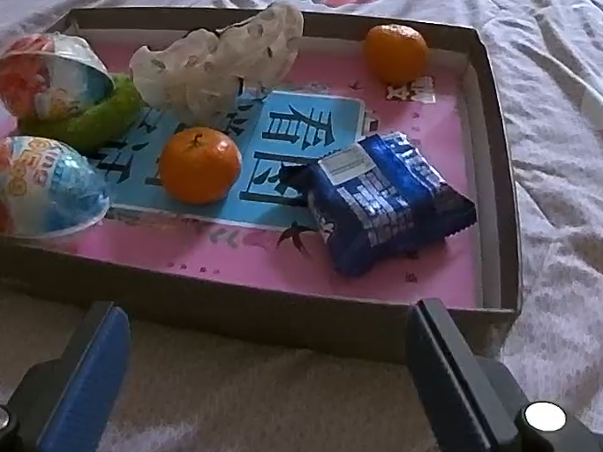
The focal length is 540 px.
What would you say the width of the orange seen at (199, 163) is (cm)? 3.5 cm.
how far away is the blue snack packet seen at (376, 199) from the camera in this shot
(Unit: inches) 8.6 in.
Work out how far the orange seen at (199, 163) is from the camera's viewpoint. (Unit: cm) 24.3 cm.
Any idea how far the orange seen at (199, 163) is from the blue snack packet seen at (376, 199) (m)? 0.080 m.
